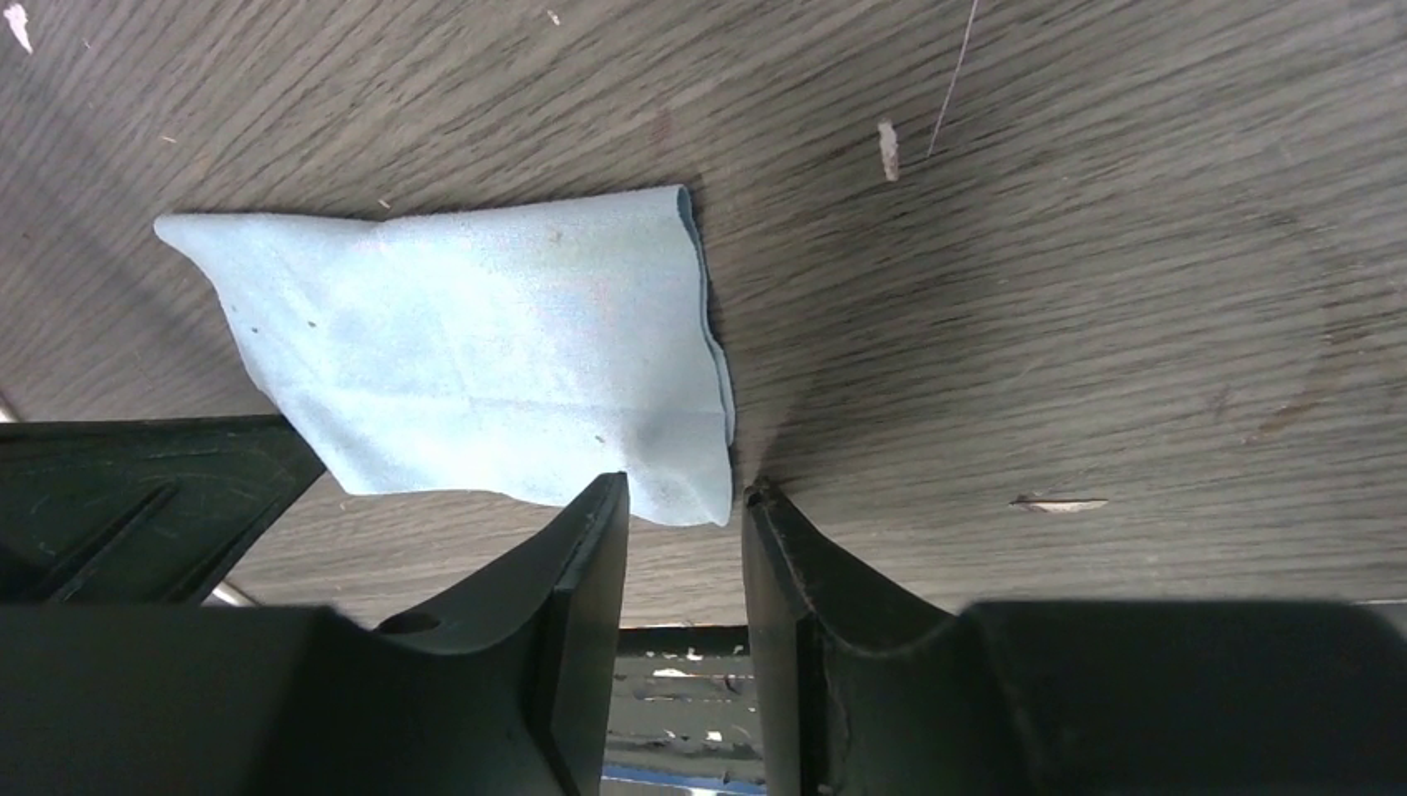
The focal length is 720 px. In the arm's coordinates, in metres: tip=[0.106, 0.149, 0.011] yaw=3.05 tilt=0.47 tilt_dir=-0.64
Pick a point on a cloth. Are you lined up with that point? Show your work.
Cloth: pixel (481, 352)
Going straight down, the gripper lands at: (688, 480)
Gap right in the picture ≈ -0.047 m
Gap up in the picture ≈ 0.021 m
Picture right, in the arm's axes = (cos(yaw), sin(yaw)) = (cos(3.05), sin(3.05)) = (-0.996, 0.091)
Picture up, in the arm's axes = (-sin(yaw), cos(yaw)) = (-0.091, -0.996)
Move = gap right × picture right + gap up × picture up = -0.047 × (-0.996, 0.091) + 0.021 × (-0.091, -0.996) = (0.045, -0.025) m
Target = tip + move = (0.106, 0.149) + (0.045, -0.025) = (0.151, 0.124) m
Distance to move = √(0.045² + (-0.025)²) = 0.051 m
Lined up (within 0.02 m)? 0.051 ≥ 0.02, so no
